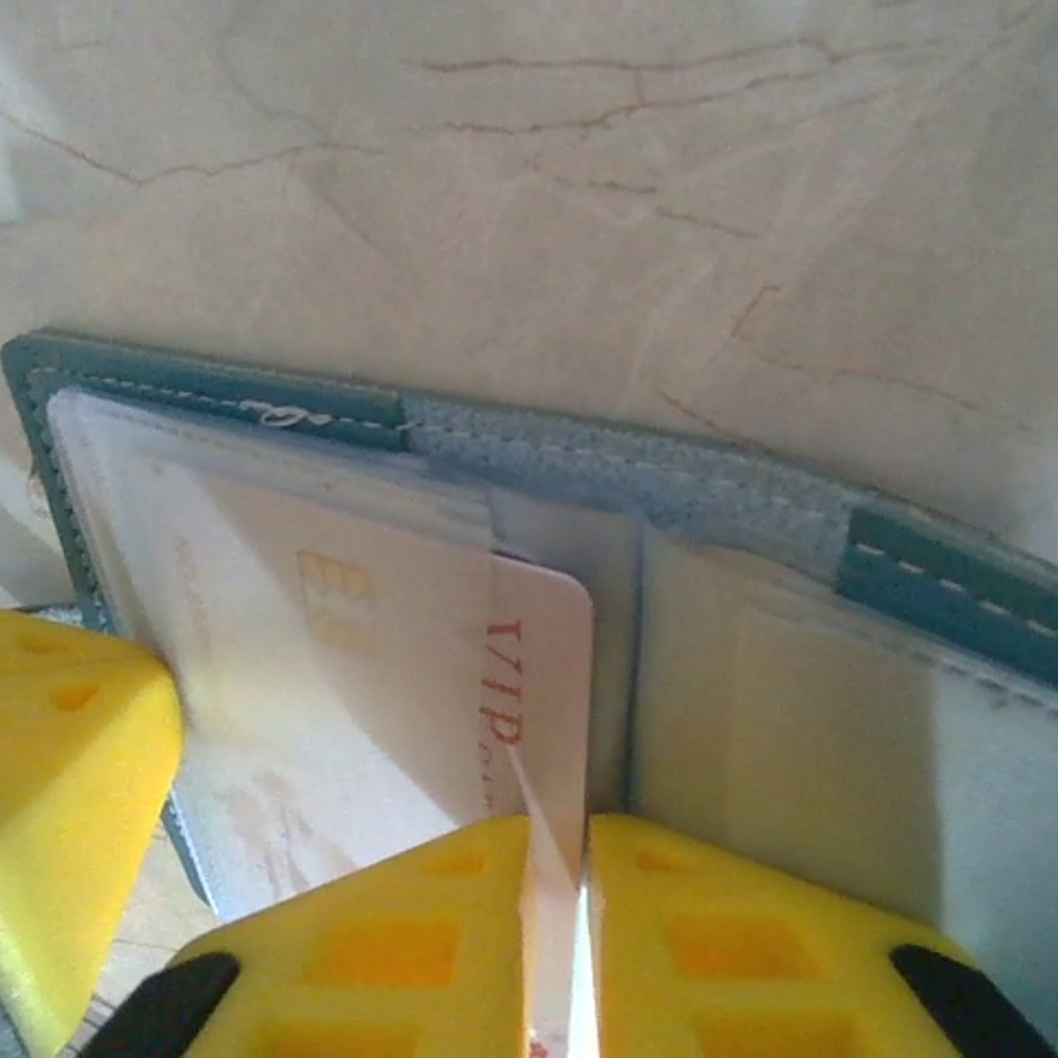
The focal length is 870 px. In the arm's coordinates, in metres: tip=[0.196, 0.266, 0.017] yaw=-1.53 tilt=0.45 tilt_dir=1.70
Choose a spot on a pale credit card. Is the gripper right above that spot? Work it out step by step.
Pale credit card: pixel (541, 664)
Going straight down, the gripper lands at: (561, 858)
Gap right in the image ≈ -0.001 m
Gap up in the image ≈ 0.026 m
Image right, in the arm's axes = (cos(yaw), sin(yaw)) = (cos(-1.53), sin(-1.53)) = (0.041, -0.999)
Image up, in the arm's axes = (-sin(yaw), cos(yaw)) = (0.999, 0.041)
Move = gap right × image right + gap up × image up = -0.001 × (0.041, -0.999) + 0.026 × (0.999, 0.041) = (0.026, 0.002) m
New position = tip + move = (0.196, 0.266) + (0.026, 0.002) = (0.222, 0.268) m
Distance to move = √(0.026² + 0.002²) = 0.026 m
Lined up (within 0.02 m)? 0.026 ≥ 0.02, so no
